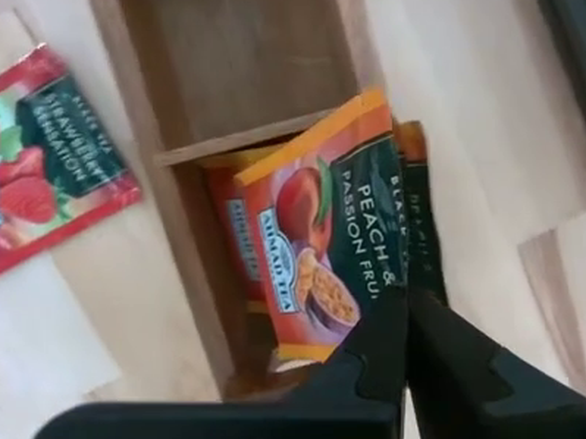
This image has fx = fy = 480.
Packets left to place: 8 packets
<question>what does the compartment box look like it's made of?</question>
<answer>Wood, by the look of it</answer>
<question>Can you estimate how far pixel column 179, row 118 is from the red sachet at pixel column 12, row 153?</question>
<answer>~2.5 inches</answer>
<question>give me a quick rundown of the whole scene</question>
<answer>A black gripper is over a divided box, right by a peach and passion fruit tea packet. More packets sit behind that one, and the other visible compartment looks empty. A strawberry tea packet lies on the surface to the left of the box.</answer>
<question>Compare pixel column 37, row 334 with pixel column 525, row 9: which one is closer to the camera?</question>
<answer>pixel column 525, row 9</answer>
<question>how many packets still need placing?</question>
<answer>There are 8 packets left to place.</answer>
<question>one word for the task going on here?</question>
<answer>Sorting</answer>
